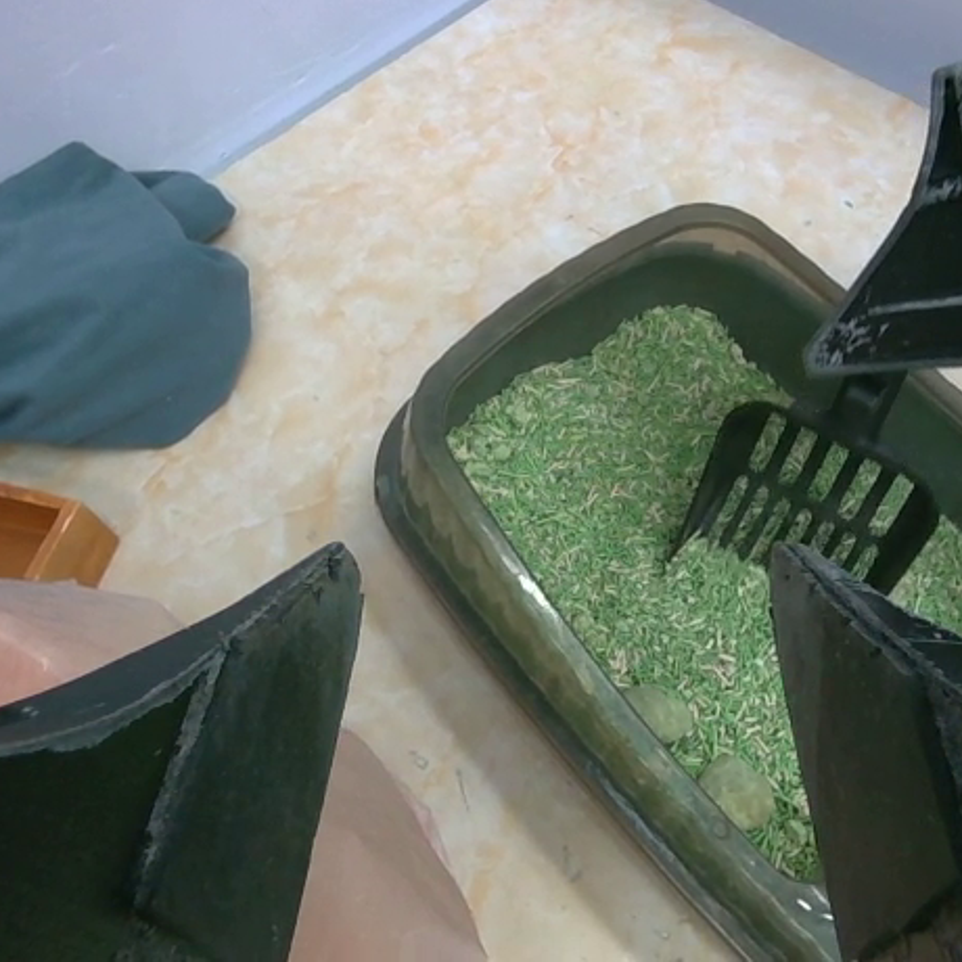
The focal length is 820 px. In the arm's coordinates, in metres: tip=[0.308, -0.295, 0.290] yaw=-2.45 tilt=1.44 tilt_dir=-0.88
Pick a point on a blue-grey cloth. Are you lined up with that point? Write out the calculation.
Blue-grey cloth: at (63, 312)
Where the gripper would land, going straight down: (578, 791)
Offset right in the picture ≈ -0.263 m
Offset up in the picture ≈ 0.224 m
Picture right, in the arm's axes = (cos(yaw), sin(yaw)) = (cos(-2.45), sin(-2.45)) = (-0.770, -0.638)
Picture up, in the arm's axes = (-sin(yaw), cos(yaw)) = (0.638, -0.770)
Move = offset right × picture right + offset up × picture up = -0.263 × (-0.770, -0.638) + 0.224 × (0.638, -0.770) = (0.345, -0.005) m
Goal = tip + move = (0.308, -0.295) + (0.345, -0.005) = (0.653, -0.300) m
Length of the move = √(0.345² + (-0.005)²) = 0.345 m
Lined up (within 0.02 m)? 0.345 ≥ 0.02, so no
